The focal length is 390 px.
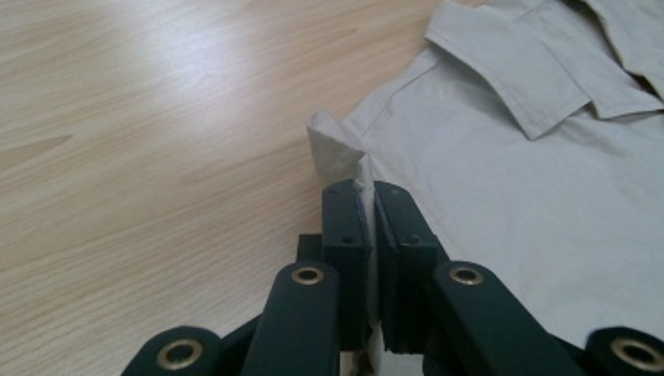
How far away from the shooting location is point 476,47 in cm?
21.7

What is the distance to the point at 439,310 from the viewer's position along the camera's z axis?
6.8 centimetres

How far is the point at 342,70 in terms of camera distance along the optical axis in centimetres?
22.5

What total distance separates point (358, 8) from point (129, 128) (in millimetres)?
171

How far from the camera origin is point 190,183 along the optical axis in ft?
0.561

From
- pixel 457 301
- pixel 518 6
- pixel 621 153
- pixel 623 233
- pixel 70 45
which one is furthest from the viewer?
pixel 518 6

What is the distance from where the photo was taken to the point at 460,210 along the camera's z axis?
17.2 cm

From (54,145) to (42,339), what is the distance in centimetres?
9.1

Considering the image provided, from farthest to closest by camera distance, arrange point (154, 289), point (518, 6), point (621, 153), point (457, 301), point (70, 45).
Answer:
point (518, 6), point (70, 45), point (621, 153), point (154, 289), point (457, 301)

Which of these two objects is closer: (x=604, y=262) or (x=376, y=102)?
(x=604, y=262)

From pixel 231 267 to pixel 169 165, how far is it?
6.1cm

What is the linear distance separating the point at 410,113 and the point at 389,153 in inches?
1.18

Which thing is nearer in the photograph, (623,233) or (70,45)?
(623,233)

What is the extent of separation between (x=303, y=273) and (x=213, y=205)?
10.3 centimetres

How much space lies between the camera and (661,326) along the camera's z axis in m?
0.147

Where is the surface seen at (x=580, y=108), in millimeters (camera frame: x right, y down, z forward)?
(133, -43, 208)

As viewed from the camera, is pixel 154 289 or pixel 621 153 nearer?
pixel 154 289

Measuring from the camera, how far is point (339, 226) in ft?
0.279

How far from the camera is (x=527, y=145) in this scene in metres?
0.197

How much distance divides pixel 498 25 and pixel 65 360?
25.5cm

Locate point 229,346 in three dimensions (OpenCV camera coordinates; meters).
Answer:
(-0.017, 0.026, 0.063)

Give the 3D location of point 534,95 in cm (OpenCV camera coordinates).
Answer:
(10.5, -4.8, 20.2)

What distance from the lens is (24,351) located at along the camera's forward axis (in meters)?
0.126
